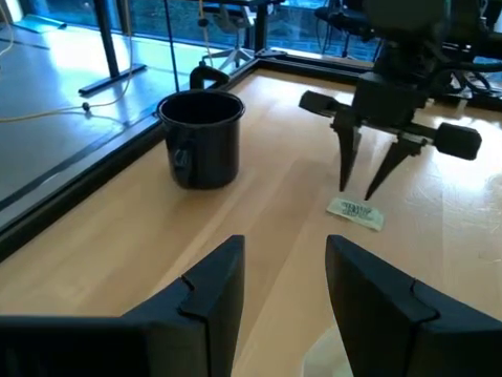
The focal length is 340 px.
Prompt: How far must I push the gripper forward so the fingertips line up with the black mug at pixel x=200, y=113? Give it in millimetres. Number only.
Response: 351

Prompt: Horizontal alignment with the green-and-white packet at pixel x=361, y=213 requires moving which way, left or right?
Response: right

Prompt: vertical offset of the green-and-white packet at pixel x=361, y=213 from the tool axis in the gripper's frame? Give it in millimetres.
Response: 102 down

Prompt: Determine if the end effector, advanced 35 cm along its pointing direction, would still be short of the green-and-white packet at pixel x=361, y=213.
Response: No.

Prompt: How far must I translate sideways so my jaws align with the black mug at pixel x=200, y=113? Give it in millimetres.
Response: 68 left

